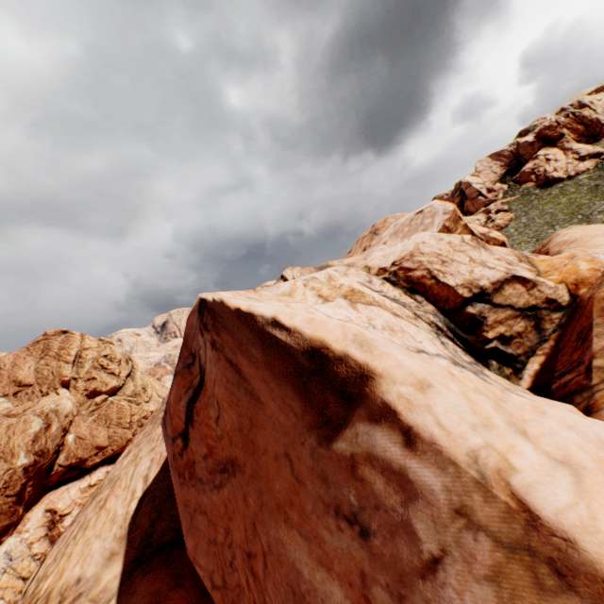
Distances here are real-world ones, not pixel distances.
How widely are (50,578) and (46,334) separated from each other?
63560 mm

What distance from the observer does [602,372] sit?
32.3ft

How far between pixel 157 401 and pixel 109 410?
914 centimetres

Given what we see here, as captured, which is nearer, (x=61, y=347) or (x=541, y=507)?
(x=541, y=507)

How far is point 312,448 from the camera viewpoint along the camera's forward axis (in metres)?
3.84

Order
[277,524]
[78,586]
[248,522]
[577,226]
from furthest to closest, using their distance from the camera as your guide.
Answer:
[577,226] → [78,586] → [248,522] → [277,524]

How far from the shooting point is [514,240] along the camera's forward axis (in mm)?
57906

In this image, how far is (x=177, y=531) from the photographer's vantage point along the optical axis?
8.81 meters

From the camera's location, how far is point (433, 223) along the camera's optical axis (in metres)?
19.7

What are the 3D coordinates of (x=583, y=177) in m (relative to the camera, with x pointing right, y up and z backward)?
(56.76, 25.00, -60.84)

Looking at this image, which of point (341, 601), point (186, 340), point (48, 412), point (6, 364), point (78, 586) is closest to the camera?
point (341, 601)

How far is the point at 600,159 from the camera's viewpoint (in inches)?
2406

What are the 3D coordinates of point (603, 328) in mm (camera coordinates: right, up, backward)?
(10905, -973, -10922)

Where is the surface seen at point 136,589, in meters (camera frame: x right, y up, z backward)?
(-4.52, -7.84, -8.24)

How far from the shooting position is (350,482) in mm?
3418

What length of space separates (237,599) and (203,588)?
3.86 meters

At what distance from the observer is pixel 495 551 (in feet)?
8.60

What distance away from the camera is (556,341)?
14.0 metres

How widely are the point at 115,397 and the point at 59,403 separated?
28.9 feet

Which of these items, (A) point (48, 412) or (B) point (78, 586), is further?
(A) point (48, 412)

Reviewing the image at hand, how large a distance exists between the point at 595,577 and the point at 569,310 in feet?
52.4

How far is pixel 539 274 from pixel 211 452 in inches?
734

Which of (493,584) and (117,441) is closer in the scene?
(493,584)
